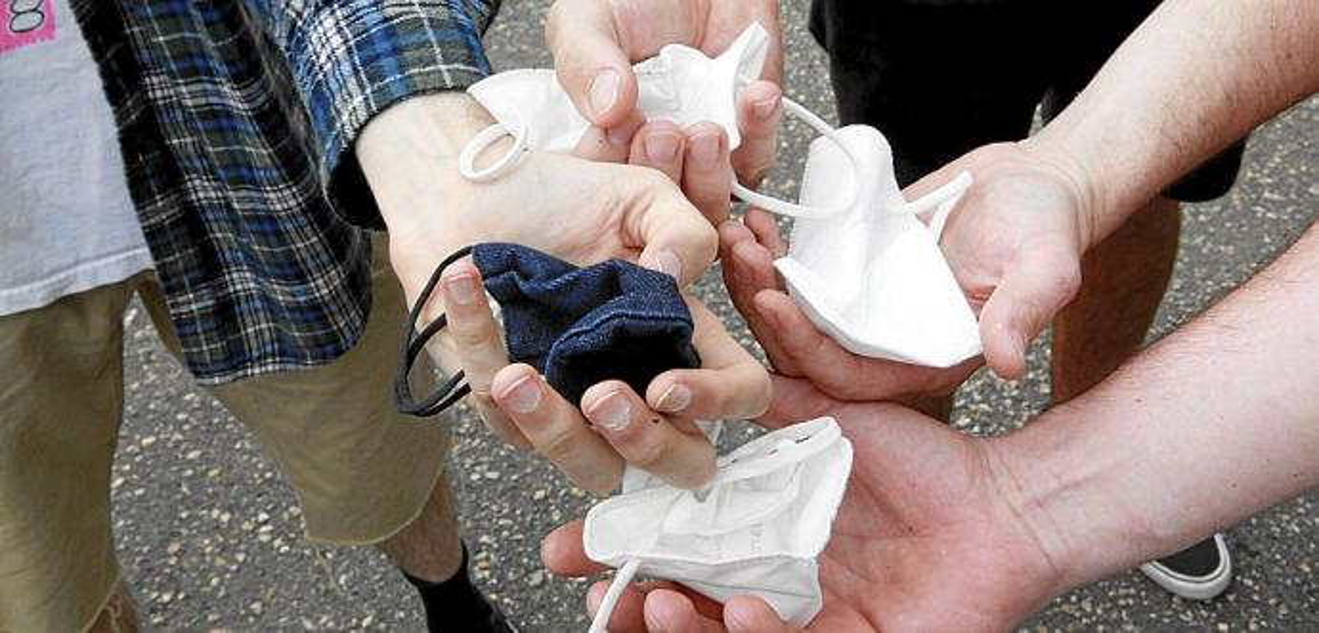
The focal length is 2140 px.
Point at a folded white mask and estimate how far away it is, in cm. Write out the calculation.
Location: (658, 100)
Endpoints: (463, 150), (815, 115)
Size in pixels = √((815 - 463)² + (150 - 115)²) = 354 px
Actual size ≈ 15.1 cm
Depth = focal length · actual size / size in pixels = 2140 · 15.1 / 354 = 91.3 cm
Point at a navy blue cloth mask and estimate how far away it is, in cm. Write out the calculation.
Location: (566, 324)
Endpoints: (406, 331), (689, 316)
Size in pixels = √((689 - 406)² + (331 - 316)²) = 283 px
Actual size ≈ 10.6 cm
Depth = focal length · actual size / size in pixels = 2140 · 10.6 / 283 = 80.2 cm
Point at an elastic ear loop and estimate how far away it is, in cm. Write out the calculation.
Location: (419, 347)
Endpoints: (419, 415), (444, 259)
Size in pixels = √((444 - 419)² + (415 - 259)²) = 158 px
Actual size ≈ 6.2 cm
Depth = focal length · actual size / size in pixels = 2140 · 6.2 / 158 = 84.0 cm
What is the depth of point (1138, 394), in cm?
90.8
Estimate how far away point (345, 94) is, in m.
0.886
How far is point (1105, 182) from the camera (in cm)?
97.7
